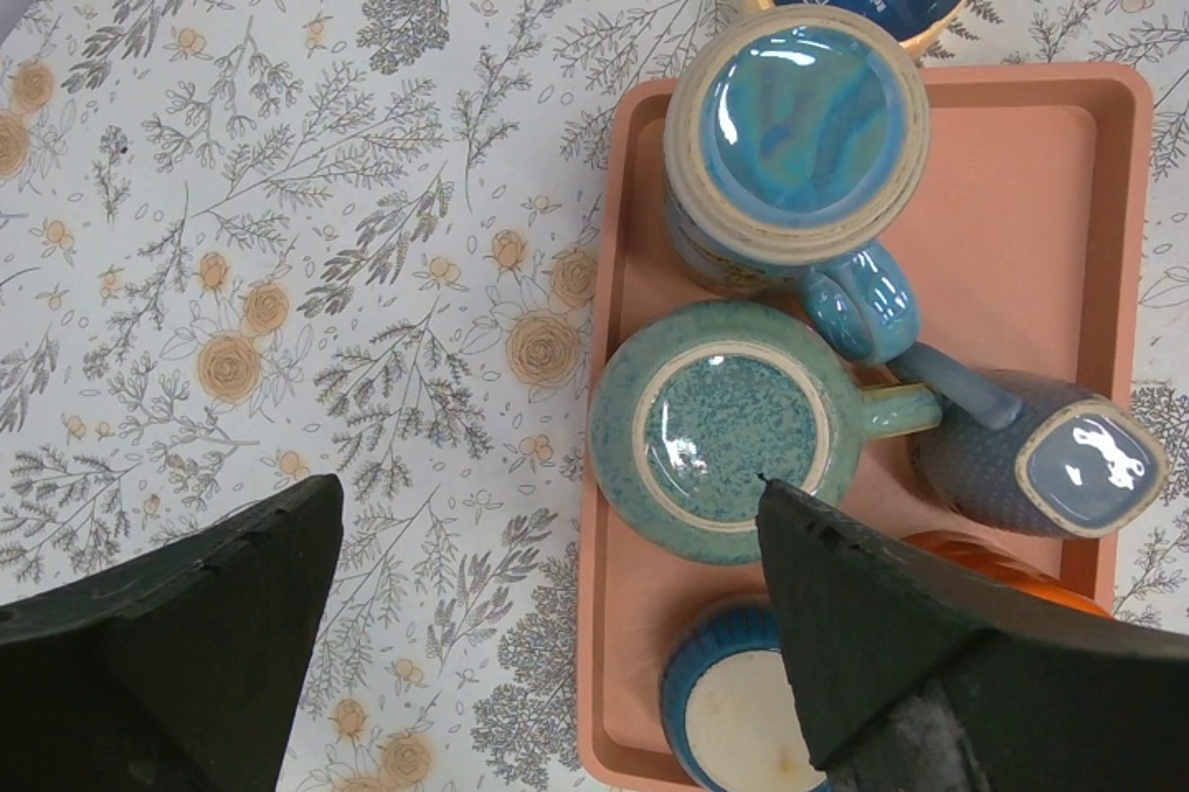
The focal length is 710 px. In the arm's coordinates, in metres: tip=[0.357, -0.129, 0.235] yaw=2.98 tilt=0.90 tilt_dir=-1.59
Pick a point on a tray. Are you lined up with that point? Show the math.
Tray: pixel (1011, 240)
Spot straight below the gripper: (603, 457)
Offset right in the picture ≈ 0.179 m
Offset up in the picture ≈ 0.097 m
Picture right, in the arm's axes = (cos(yaw), sin(yaw)) = (cos(2.98), sin(2.98)) = (-0.987, 0.161)
Picture up, in the arm's axes = (-sin(yaw), cos(yaw)) = (-0.161, -0.987)
Move = offset right × picture right + offset up × picture up = 0.179 × (-0.987, 0.161) + 0.097 × (-0.161, -0.987) = (-0.192, -0.067) m
New position = tip + move = (0.357, -0.129) + (-0.192, -0.067) = (0.165, -0.196) m
Distance to move = √((-0.192)² + (-0.067)²) = 0.203 m
Lined up (within 0.02 m)? 0.203 ≥ 0.02, so no
